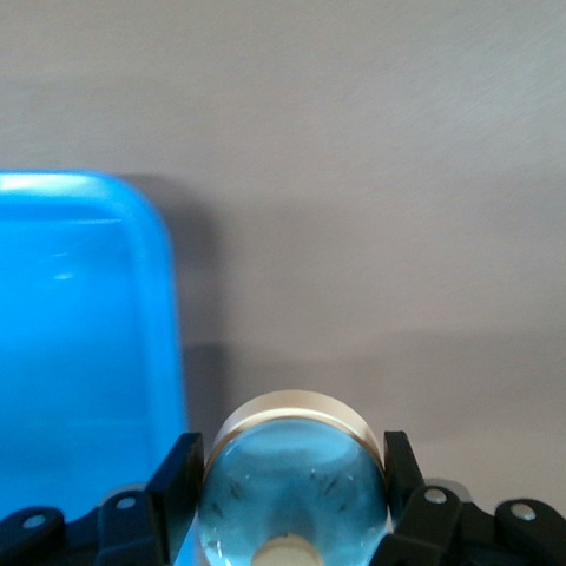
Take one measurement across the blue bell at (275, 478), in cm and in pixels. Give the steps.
Physical span ≈ 5.4 cm
Opposite edges: (204, 478), (384, 478)
Apparent span = 384 − 204 = 180 px
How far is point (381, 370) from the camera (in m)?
0.25
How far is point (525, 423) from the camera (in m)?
0.26
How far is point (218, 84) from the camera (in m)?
0.21
